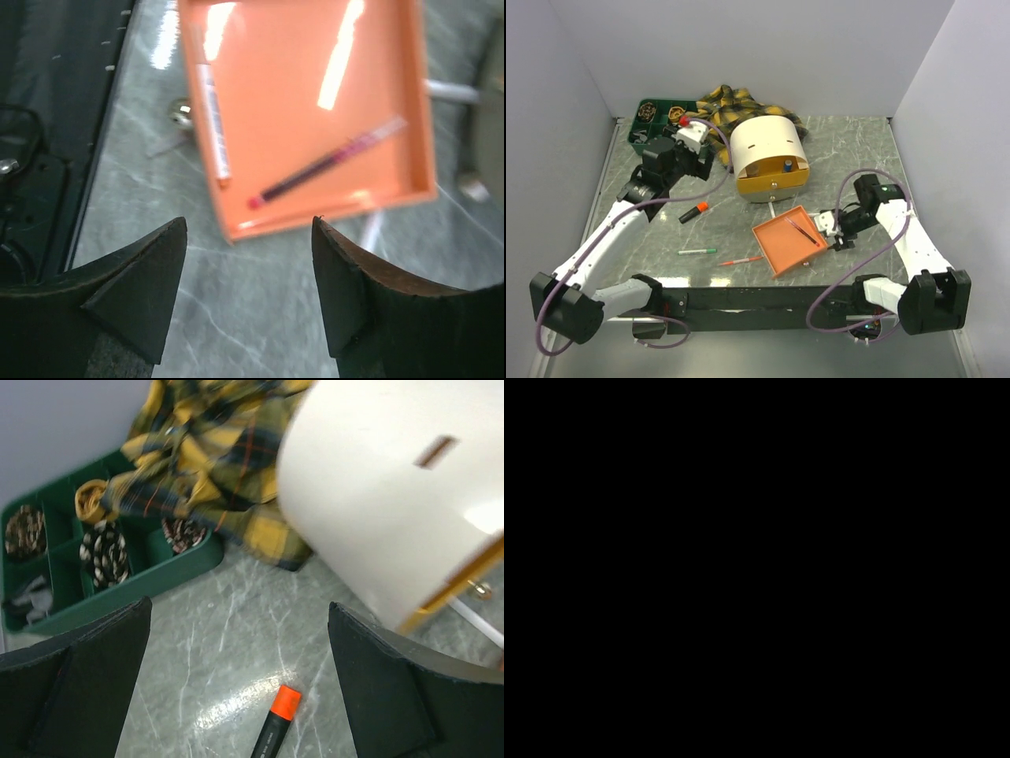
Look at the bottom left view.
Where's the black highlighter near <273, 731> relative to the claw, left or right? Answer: right
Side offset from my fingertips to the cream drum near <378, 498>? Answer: right: 9.1 cm
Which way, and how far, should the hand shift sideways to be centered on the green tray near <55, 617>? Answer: left: 24.4 cm
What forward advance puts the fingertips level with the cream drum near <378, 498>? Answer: 8.9 cm
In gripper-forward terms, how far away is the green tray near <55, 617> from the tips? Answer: 11.7 cm
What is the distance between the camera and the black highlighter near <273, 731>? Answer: 34.8 cm
